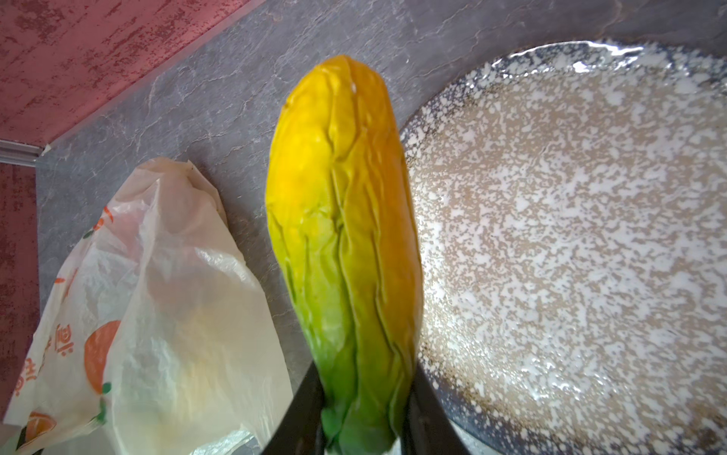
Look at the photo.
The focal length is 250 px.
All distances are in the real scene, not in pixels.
Q1. Quick check: how far is the spot at (202, 288) from the spot at (295, 136)? A rough figure will do. Reply in plain English.
A1. Going straight from the spot at (202, 288) to the spot at (295, 136) covers 21 centimeters.

Q2. Find the depth of the spot at (295, 136). A rough figure will do. Reply in plain English.
A2. The z-distance from the camera to the spot at (295, 136) is 7 centimeters.

Q3. Of the two, the spot at (468, 22) and the spot at (450, 433), which is closest to the camera? Reply in plain English.
A3. Of the spot at (468, 22) and the spot at (450, 433), nearest the camera position is the spot at (450, 433).

